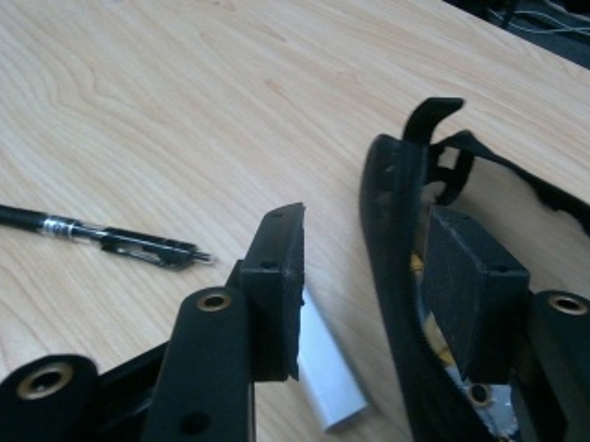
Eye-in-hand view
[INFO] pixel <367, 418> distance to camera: 17.7 centimeters.
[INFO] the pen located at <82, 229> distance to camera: 22.3 centimeters.
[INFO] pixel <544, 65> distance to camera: 36.0 centimeters.
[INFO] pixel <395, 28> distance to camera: 38.5 centimeters.
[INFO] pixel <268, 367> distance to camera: 7.7 centimeters.
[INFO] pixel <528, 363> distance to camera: 6.6 centimeters.
